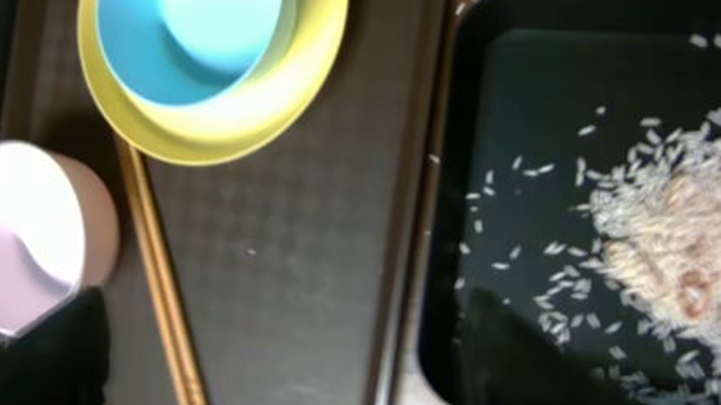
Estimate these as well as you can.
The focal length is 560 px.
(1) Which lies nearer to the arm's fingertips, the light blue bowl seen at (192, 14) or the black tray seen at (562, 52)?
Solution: The black tray
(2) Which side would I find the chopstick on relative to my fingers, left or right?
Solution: Left
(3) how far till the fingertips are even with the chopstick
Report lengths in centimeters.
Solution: Approximately 23.9 centimetres
